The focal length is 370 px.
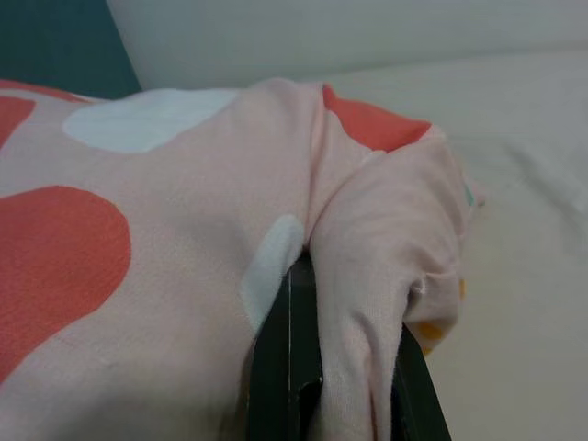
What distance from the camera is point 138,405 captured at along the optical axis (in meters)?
0.065

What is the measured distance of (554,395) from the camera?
0.778ft

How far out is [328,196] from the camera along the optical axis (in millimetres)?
109

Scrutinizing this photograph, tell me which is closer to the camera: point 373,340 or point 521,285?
point 373,340

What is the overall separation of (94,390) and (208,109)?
0.291ft

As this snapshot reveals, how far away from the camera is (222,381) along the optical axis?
0.074 meters

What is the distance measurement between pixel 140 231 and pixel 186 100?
6.4 centimetres

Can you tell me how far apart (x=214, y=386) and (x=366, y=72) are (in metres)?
0.870

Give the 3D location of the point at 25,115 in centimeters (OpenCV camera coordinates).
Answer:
(-8.1, -3.0, 11.1)

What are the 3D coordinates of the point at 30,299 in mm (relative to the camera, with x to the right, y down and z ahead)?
(-49, 16, 68)

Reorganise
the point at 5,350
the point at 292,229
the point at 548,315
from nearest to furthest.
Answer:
1. the point at 5,350
2. the point at 292,229
3. the point at 548,315

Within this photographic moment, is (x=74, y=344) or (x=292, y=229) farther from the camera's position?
(x=292, y=229)

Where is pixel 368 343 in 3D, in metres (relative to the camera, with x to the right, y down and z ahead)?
(0.013, 0.023, 0.065)

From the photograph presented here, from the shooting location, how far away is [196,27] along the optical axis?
825 mm

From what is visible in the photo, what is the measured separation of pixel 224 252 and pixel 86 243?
0.029 meters

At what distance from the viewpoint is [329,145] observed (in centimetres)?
12.4

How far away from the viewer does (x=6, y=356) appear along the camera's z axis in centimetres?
6.3

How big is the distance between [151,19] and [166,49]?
0.213 ft

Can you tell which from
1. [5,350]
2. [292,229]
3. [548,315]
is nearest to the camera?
[5,350]

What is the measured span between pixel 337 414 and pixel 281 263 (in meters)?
0.038

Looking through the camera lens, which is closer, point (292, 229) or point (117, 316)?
point (117, 316)

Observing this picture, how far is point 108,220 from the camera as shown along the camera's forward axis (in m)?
0.081

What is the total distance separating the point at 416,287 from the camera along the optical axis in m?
0.079
